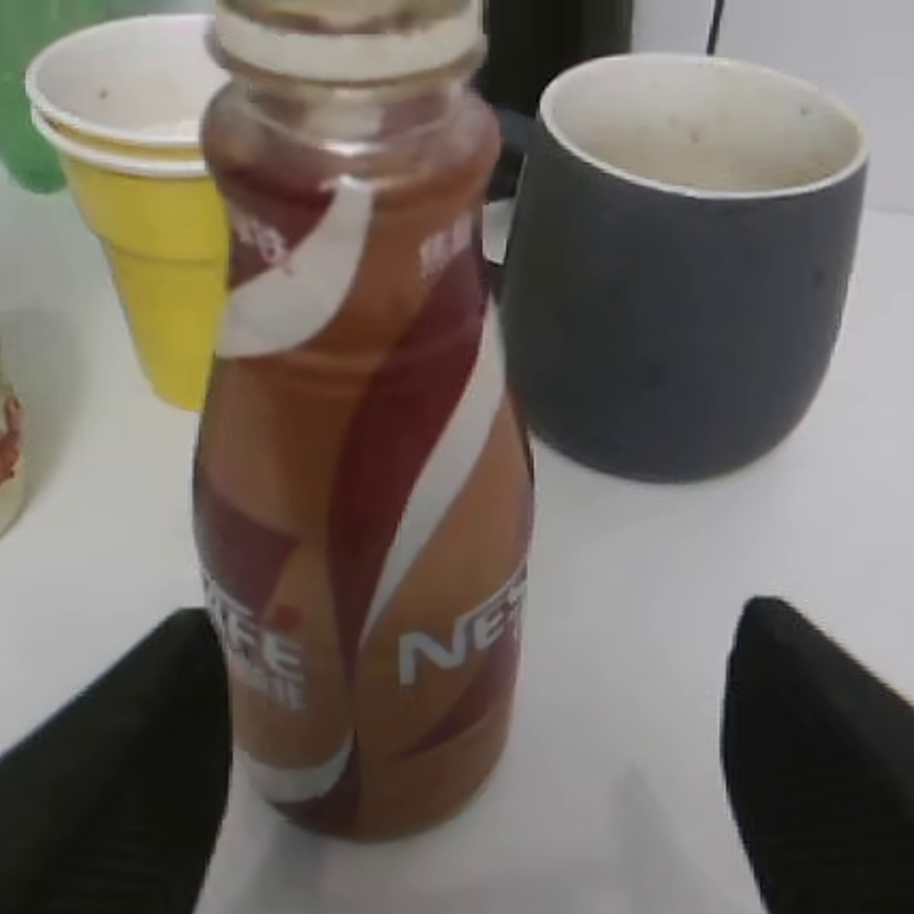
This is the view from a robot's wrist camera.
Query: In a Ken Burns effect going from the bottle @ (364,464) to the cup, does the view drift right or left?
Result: right
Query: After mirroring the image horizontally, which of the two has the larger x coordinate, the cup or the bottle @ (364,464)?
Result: the bottle
